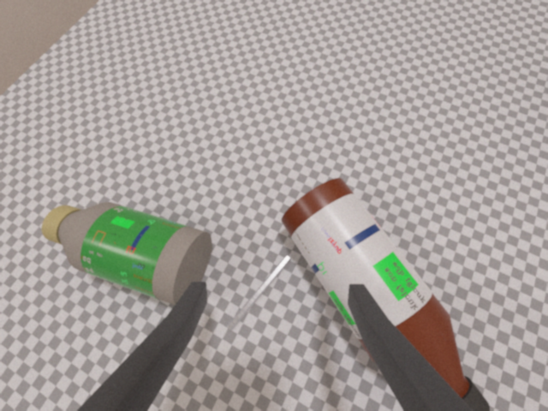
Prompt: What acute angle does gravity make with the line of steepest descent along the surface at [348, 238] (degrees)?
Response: 85

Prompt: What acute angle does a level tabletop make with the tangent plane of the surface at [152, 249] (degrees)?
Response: 5

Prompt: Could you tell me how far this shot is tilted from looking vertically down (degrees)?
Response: 20

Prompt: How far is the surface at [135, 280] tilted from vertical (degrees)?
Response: 44

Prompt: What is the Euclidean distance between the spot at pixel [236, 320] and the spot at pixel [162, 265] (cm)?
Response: 7.3

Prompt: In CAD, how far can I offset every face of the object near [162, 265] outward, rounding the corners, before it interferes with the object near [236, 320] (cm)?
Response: 3.5

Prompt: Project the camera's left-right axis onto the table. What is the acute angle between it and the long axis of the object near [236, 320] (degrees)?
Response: 49

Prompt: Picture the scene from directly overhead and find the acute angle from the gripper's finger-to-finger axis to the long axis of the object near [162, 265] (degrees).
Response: 17

